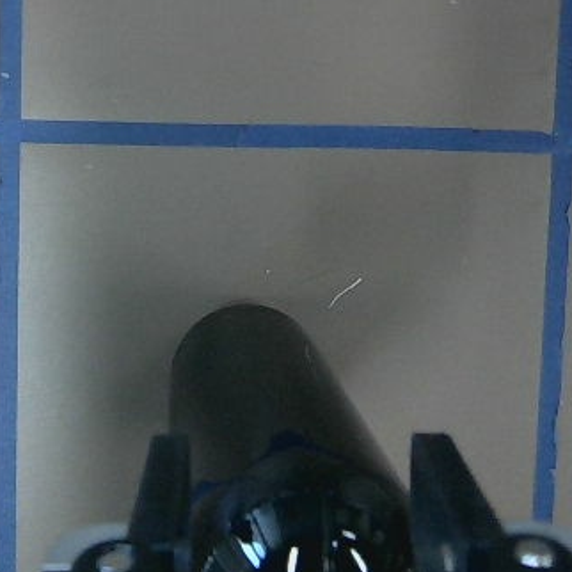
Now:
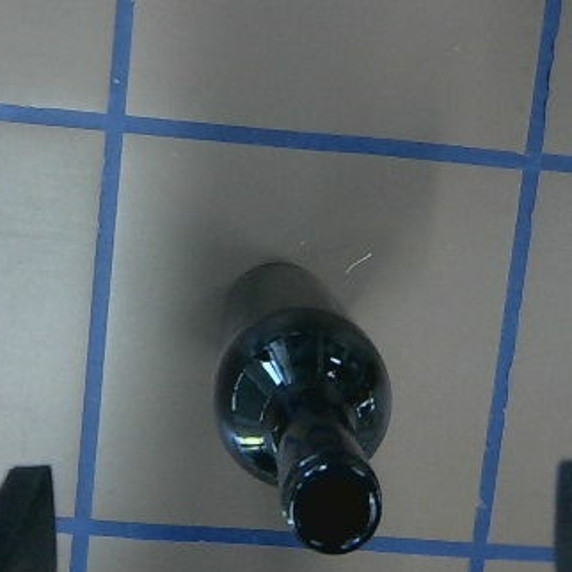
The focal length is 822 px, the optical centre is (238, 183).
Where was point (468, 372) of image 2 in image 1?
[501, 427]
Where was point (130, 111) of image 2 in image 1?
[27, 113]
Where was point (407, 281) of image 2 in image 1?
[412, 313]
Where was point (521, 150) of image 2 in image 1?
[547, 128]
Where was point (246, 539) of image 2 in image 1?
out of view
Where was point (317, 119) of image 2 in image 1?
[275, 108]
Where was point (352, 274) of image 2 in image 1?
[338, 309]
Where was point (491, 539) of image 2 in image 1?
out of view
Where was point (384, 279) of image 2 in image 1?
[381, 313]
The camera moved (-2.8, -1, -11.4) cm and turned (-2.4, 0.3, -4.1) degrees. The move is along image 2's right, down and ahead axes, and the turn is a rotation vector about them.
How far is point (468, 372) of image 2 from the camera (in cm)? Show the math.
Match in image 1: (501, 427)
Lens distortion: small
With the camera's turn undone = (501, 427) rotated by (2.4, -0.3, 4.1) degrees = (477, 407)
Disparity in y = 407 - 372 = 35 px
Pixels from centre = 407 - 183 = 224 px
Depth = (focal length * move down - pixels from centre * move ahead) / disparity = (822 * (-1) - 224 * (-11.4)) / 35 = (-822 - (-2553.6)) / 35 = 1731.6 / 35 = 49.5 cm
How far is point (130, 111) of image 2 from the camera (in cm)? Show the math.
Match in image 1: (27, 113)
Lens distortion: small
With the camera's turn undone = (27, 113) rotated by (2.4, -0.3, 4.1) degrees = (28, 63)
Disparity in x = 28 - 130 = -102 px
Pixels from centre = 28 - 238 = -210 px
Depth = (focal length * move right - pixels from centre * move ahead) / disparity = (822 * (-2.8) - (-210) * (-11.4)) / (-102) = (-2301.6 - 2394) / (-102) = -4695.6 / (-102) = 46.0 cm
